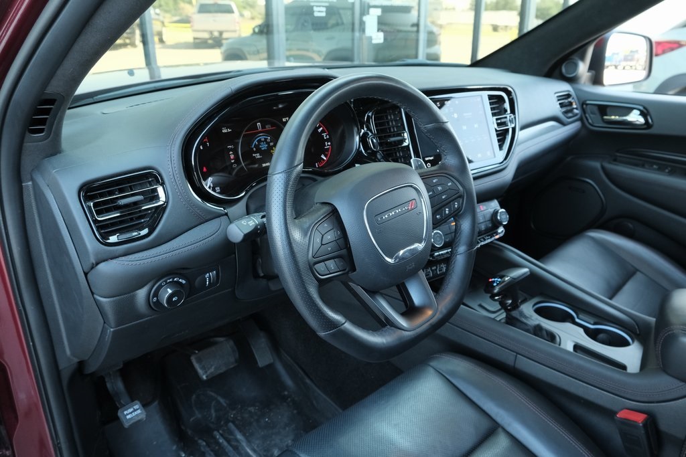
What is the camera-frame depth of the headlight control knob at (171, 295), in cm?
72.9
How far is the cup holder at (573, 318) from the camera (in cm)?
98.8
